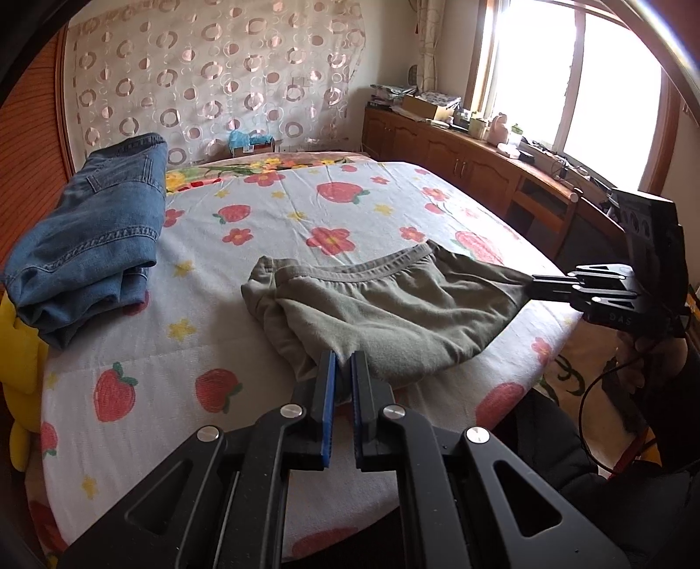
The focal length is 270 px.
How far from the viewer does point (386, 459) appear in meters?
0.064

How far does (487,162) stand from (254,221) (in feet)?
4.430

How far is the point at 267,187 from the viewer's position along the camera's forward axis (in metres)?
0.370

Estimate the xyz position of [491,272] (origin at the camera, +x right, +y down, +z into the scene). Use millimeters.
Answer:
(126, -20, 207)

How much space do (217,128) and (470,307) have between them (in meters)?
1.941

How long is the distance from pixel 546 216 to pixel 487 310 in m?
1.194

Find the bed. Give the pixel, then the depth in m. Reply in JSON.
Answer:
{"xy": [280, 206], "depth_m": 0.333}

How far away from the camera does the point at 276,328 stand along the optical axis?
0.160 m

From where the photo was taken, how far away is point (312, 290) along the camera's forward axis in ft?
0.550

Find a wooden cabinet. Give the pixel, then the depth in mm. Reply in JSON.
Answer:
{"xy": [473, 162], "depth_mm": 1232}

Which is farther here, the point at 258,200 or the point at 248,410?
the point at 258,200

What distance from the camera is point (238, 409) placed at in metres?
0.154

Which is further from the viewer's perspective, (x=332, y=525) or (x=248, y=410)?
(x=248, y=410)

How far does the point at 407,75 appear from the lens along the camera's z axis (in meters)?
1.677

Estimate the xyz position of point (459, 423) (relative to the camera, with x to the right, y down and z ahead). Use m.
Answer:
(0.081, 0.088, 0.162)

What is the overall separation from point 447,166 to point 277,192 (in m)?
1.403

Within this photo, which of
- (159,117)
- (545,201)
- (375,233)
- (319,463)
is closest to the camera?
(319,463)

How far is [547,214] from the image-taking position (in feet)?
3.106

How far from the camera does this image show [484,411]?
0.551 ft
